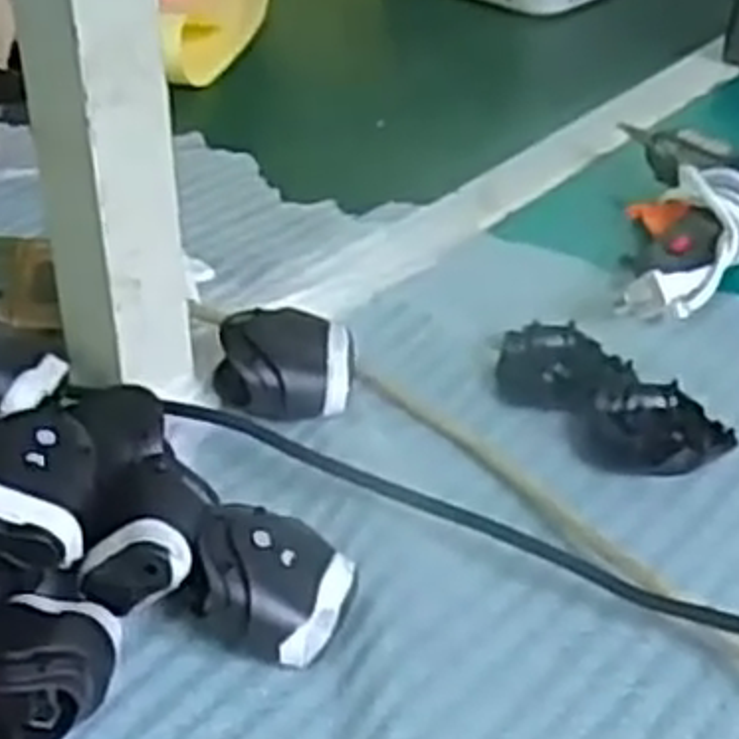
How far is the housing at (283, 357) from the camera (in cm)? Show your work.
Edge pixels: (214, 368), (353, 367)
Actual size: about 6.1 cm
Size in pixels = sqrt((353 - 214)^2 + (368 - 367)^2) = 139 px
Focal length: about 1300 px
Depth = focal length * actual size / size in pixels = 1300 * 6.1 / 139 = 57.1 cm
